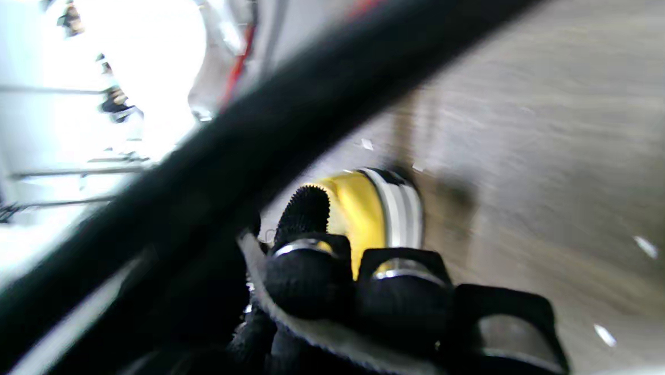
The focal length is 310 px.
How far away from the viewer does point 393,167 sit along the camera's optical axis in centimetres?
23.9

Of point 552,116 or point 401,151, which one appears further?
point 401,151

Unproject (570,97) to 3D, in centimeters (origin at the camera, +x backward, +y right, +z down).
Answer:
(-13.6, 10.1, -3.8)

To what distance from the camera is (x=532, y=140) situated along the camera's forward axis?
150 millimetres

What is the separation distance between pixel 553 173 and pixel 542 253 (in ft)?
0.123

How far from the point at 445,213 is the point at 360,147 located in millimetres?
105

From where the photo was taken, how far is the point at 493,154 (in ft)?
0.550

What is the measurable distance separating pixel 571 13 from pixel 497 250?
11.1 centimetres

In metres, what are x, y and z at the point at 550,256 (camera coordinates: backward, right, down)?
(-0.144, 0.101, 0.032)

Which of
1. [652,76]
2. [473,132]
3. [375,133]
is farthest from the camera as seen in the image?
[375,133]

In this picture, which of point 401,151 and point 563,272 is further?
point 401,151

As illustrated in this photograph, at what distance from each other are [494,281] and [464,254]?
0.073ft

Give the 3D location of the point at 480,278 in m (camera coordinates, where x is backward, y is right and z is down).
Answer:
(-0.177, 0.085, 0.052)

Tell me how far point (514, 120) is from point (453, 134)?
36 millimetres

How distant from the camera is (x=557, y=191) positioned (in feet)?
0.464

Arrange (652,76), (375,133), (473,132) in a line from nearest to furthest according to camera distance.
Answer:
(652,76), (473,132), (375,133)

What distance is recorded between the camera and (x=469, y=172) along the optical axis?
0.181 meters

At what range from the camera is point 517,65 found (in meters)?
0.155

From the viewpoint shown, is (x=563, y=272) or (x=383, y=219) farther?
(x=383, y=219)

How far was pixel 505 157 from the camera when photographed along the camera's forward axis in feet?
0.532

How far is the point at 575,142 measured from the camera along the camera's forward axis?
135 mm

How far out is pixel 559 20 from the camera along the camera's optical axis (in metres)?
0.139
